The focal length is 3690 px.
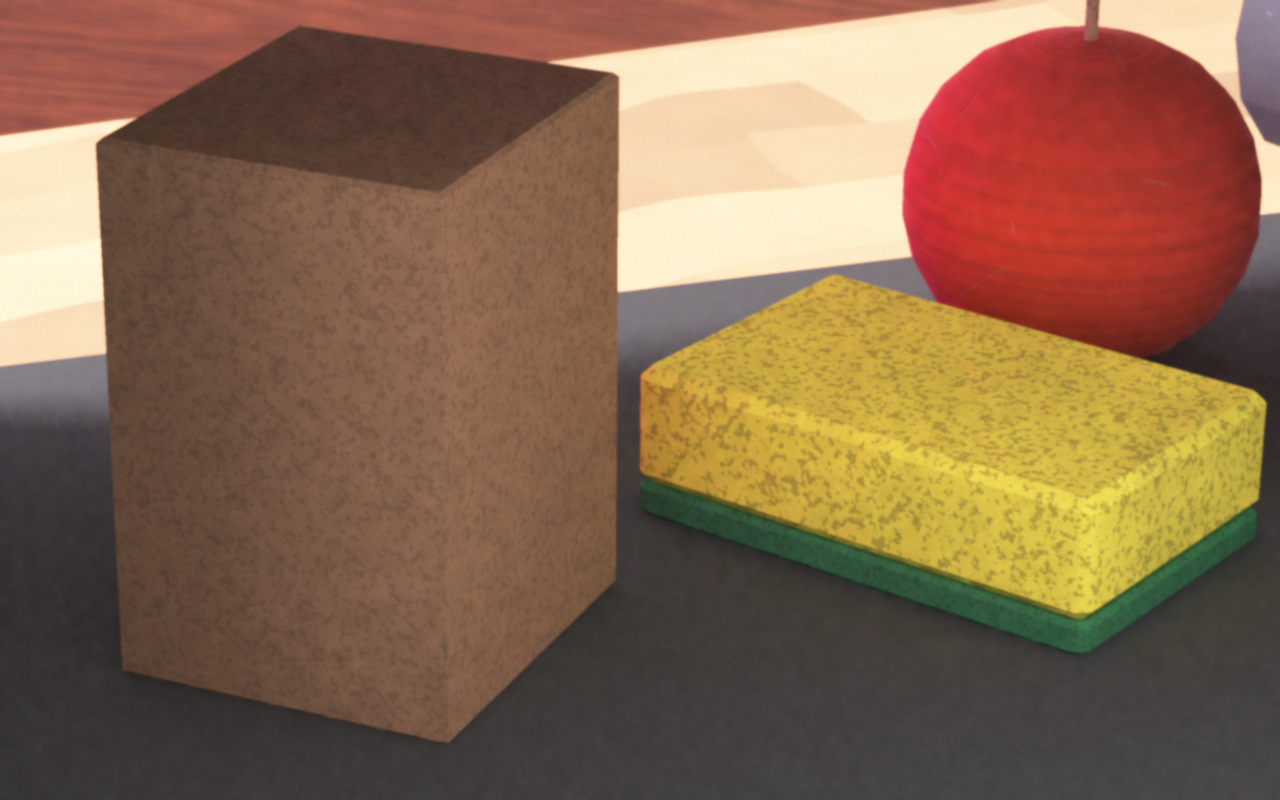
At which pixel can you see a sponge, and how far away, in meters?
(953, 459), 0.593 meters

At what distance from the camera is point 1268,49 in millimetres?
998

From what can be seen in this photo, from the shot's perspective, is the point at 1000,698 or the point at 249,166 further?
the point at 1000,698

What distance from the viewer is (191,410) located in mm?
556

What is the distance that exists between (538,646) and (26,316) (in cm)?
61.9

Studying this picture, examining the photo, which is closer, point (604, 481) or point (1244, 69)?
point (604, 481)

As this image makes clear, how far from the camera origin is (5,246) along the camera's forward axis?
48.45 inches

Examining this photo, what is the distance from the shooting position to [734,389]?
0.618 meters

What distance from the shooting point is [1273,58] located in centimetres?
99.9

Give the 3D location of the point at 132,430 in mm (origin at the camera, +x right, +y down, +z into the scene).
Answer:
(-77, 5, 562)

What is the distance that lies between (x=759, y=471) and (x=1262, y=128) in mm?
443

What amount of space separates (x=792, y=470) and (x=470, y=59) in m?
0.089

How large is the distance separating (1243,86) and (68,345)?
0.378 meters

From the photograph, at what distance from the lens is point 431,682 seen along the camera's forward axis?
1.824 feet

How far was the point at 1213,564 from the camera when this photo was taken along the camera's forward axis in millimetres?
617

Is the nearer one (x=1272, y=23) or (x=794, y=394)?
(x=794, y=394)

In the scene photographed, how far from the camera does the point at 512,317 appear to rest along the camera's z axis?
0.554 metres

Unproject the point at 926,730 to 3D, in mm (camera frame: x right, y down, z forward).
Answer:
(44, 51, 566)
